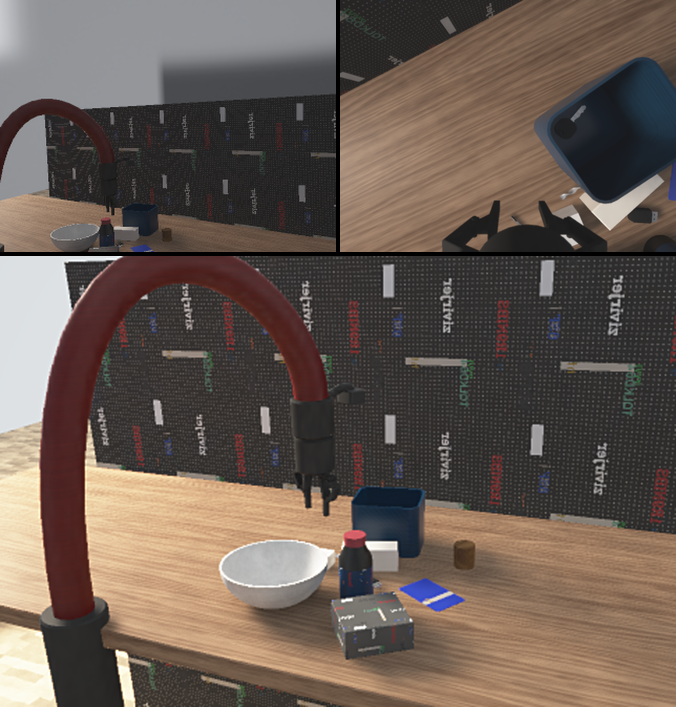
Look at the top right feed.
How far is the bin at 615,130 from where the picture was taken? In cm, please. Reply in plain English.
About 22 centimetres from the camera.
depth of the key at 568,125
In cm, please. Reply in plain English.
The depth is 22 centimetres.
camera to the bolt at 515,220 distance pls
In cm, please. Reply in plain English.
Roughly 23 centimetres.
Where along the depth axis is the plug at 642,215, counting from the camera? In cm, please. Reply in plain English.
Approximately 22 centimetres.
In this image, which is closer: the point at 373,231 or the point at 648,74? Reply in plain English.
The point at 648,74 is nearer the lens.
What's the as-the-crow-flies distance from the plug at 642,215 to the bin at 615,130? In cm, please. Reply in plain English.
Close to 12 centimetres.
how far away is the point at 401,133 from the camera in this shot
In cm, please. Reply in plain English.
Estimated at 23 centimetres.
